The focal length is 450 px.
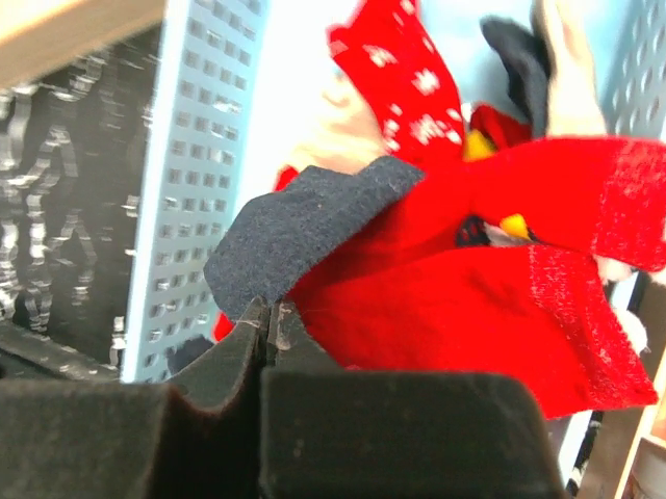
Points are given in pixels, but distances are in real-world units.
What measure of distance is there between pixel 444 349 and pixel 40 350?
36.1cm

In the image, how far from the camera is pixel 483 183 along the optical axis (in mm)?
151

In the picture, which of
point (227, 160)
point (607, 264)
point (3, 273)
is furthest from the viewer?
point (3, 273)

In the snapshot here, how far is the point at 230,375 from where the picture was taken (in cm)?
7.9

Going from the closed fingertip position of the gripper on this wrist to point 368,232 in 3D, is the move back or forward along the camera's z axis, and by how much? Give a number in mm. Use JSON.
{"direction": "forward", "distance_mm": 29}

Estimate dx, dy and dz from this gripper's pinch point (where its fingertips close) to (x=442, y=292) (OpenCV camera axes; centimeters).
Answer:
(5.8, -0.4, 1.2)

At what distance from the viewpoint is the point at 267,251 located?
6.66 inches

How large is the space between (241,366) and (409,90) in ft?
0.568

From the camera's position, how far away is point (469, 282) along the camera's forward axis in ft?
0.510

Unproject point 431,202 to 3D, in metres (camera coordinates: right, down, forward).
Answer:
(0.035, -0.017, 0.164)

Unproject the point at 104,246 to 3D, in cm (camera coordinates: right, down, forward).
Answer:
(-17.7, -0.2, 33.6)

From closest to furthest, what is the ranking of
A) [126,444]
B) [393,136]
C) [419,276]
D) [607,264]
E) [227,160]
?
[126,444] → [607,264] → [419,276] → [393,136] → [227,160]

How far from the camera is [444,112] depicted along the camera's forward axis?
8.65 inches

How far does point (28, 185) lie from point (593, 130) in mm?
392

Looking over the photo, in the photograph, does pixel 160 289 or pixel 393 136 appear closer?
pixel 393 136

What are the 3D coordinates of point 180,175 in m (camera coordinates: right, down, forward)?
(-0.081, -0.040, 0.234)

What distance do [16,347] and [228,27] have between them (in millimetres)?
334

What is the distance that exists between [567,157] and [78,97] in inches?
13.40

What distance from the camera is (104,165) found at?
0.329m

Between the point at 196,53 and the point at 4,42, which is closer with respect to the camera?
the point at 196,53

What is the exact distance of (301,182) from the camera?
0.655 feet

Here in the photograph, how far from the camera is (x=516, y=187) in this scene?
14.2 cm

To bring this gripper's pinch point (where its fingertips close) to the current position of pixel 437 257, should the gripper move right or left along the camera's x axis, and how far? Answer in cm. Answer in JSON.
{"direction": "right", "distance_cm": 5.6}

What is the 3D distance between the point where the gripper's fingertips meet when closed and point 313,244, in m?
0.027

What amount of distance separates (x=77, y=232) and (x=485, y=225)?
314 millimetres

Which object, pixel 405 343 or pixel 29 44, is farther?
pixel 29 44

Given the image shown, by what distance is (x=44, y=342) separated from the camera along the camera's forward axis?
14.32 inches
